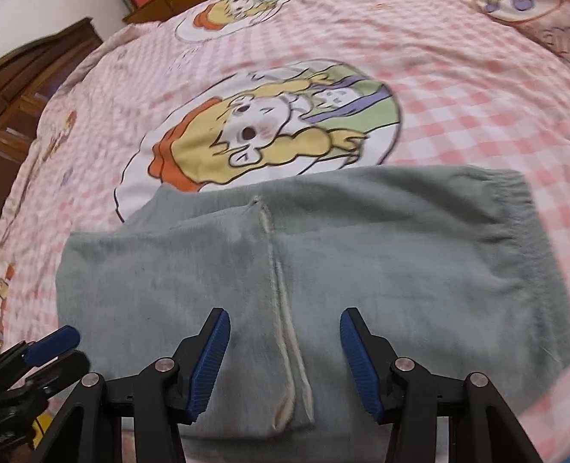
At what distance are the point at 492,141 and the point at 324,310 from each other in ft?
0.61

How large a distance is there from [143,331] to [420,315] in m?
0.17

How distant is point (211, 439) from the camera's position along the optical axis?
0.11 metres

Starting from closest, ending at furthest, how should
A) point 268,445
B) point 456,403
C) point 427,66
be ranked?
point 456,403
point 268,445
point 427,66

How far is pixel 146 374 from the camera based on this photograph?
0.07 metres

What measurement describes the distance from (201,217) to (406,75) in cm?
25.0

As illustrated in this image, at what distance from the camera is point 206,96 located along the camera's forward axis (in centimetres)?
33.0

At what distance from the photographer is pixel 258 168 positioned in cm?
21.4

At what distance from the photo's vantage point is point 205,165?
243mm

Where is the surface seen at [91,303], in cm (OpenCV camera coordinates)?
(-16.3, 5.7, 17.2)

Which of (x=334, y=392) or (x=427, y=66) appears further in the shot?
(x=427, y=66)

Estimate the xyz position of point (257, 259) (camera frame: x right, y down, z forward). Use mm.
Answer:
(-16, 16, 149)

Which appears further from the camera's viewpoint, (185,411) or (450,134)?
(450,134)

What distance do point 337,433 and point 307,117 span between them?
242 mm

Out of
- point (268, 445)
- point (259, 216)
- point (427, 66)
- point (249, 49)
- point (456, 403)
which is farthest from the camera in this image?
point (249, 49)

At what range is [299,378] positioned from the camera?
114mm

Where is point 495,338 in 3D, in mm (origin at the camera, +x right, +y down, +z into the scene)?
(100, 49, 88)

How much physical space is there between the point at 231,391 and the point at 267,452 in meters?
0.04

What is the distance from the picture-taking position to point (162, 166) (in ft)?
0.89

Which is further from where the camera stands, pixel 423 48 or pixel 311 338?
pixel 423 48

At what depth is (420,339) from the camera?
4.18 inches

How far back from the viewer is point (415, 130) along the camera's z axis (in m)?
0.18

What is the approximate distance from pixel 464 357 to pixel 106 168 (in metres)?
0.48
